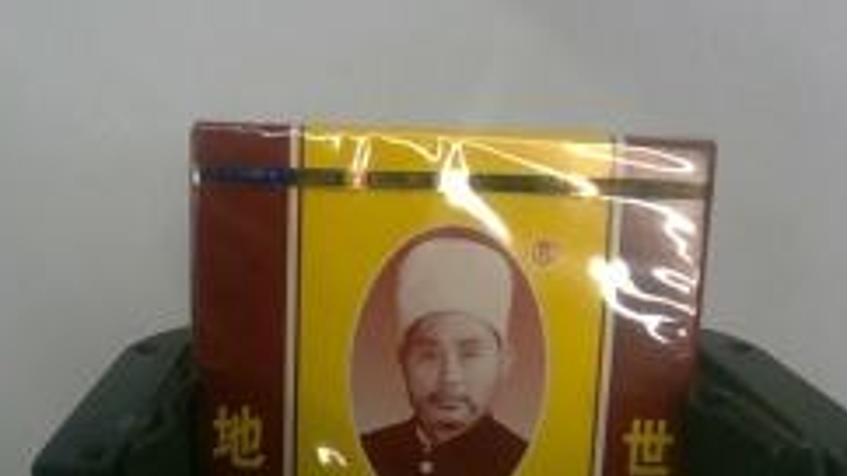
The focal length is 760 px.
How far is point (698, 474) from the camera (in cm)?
8.6
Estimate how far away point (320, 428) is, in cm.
8.9
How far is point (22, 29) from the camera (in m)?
0.149
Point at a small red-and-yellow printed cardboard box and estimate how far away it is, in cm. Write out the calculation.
Position in the image: (446, 274)
Opposite edges: (201, 439), (677, 439)
Span in the image = 677 - 201 = 476 px
Actual span ≈ 5.5 cm
Depth = focal length * actual span / span in the image = 760 * 5.5 / 476 = 8.8 cm
